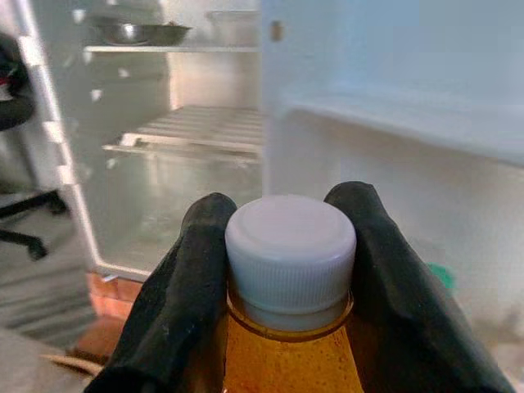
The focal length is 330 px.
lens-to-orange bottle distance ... 2.8 inches
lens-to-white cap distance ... 2.5 inches
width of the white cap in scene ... 1.0 inches
